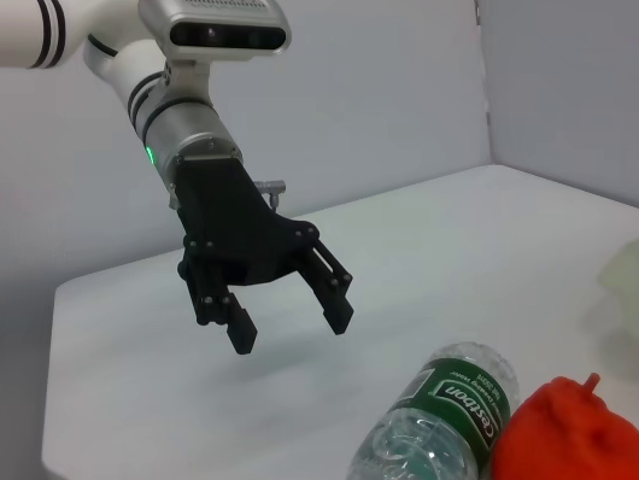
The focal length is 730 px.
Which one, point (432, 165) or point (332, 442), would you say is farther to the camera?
point (432, 165)

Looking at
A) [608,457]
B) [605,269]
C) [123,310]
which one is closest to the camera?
[608,457]

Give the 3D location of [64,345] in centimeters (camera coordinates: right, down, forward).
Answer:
(-24.5, 10.2, 70.4)

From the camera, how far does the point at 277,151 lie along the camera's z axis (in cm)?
93.6

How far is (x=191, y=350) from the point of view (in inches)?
25.33

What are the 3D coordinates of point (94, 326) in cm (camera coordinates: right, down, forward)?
(-22.6, 8.7, 73.5)

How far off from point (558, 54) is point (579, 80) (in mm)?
41

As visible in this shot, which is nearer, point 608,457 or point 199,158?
point 608,457

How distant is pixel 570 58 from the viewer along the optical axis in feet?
2.650

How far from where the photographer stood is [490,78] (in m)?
0.972

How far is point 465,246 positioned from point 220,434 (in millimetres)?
355

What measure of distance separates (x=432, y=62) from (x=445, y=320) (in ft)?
1.497

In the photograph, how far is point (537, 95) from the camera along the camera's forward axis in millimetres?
883

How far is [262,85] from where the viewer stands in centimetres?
90.5

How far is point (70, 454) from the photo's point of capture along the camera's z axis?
52.3cm

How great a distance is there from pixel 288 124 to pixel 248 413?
483 millimetres

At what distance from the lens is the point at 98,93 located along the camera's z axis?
0.854m

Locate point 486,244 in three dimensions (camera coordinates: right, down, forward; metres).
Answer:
(0.172, 0.004, 0.754)

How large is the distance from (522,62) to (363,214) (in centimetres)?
26.4

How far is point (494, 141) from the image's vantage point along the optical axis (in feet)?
3.294

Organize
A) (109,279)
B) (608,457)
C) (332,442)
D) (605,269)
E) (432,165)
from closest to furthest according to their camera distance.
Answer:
(608,457), (332,442), (605,269), (109,279), (432,165)

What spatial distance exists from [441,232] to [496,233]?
0.197ft
